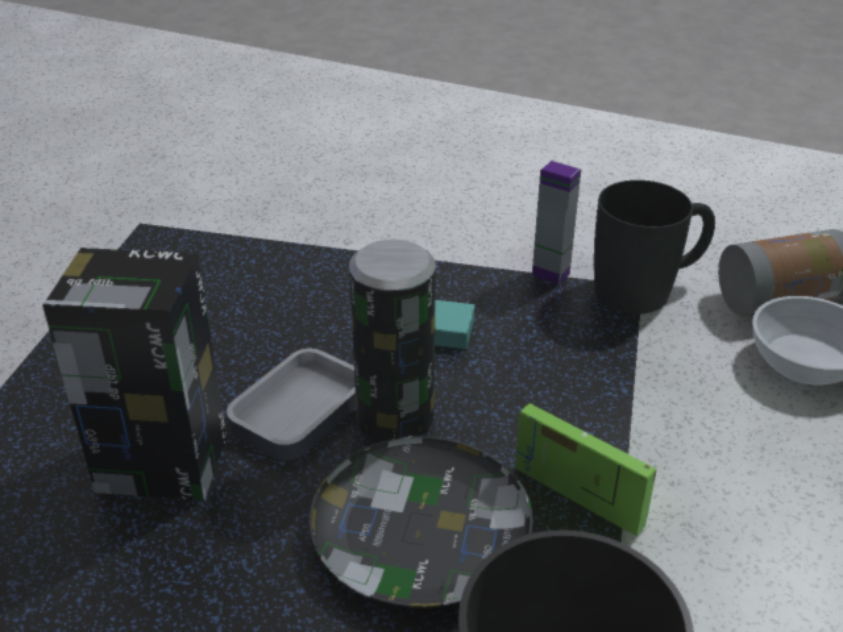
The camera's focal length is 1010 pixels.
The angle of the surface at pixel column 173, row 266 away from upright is 90 deg.
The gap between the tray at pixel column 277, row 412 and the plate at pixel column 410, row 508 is 3.5 centimeters.
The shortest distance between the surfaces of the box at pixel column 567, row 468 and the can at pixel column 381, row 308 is 6.5 centimeters.
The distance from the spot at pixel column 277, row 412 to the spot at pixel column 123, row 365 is 14.7 centimeters.
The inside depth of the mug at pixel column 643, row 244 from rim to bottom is 8.2 centimeters.
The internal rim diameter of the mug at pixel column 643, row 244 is 6.9 centimeters.
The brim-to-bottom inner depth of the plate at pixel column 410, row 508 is 1.3 centimeters.
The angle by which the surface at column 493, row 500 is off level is 18 deg.
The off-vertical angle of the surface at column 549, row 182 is 0 deg.
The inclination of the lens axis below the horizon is 37 deg.
